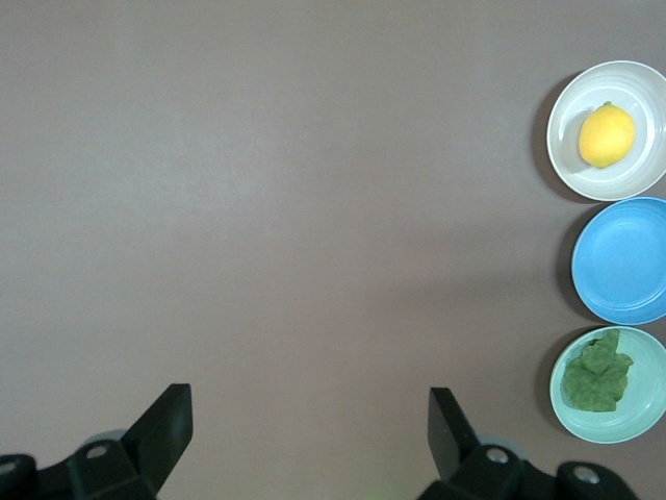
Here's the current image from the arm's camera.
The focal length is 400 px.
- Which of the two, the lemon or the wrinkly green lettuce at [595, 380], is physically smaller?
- The lemon
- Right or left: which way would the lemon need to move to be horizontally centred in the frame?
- Left
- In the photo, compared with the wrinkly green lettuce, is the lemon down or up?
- Up
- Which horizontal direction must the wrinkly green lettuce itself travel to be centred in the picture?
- Left
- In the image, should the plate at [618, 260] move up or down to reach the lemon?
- Up
